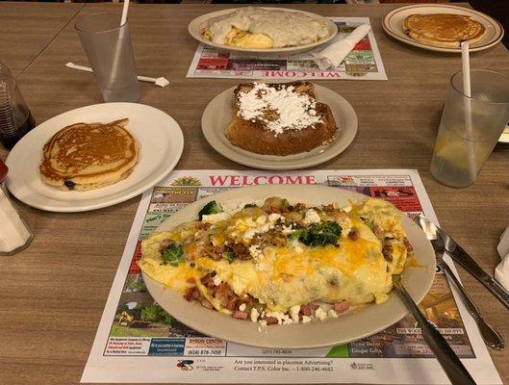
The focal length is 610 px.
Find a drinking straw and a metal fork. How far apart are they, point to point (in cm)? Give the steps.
Drinking straw: pixel (468, 108), depth ≈ 76.4 cm
Metal fork: pixel (467, 299), depth ≈ 67.7 cm
Offset in the image plane ≈ 22.7 cm
Depth offset = 76.4 - 67.7 = 8.7 cm
Total distance = √(offset in the image plane² + depth offset²) = √(22.7² + 8.7²) = 24.3 cm
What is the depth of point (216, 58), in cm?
114.4
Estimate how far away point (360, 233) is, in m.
0.676
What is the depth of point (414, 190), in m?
0.819
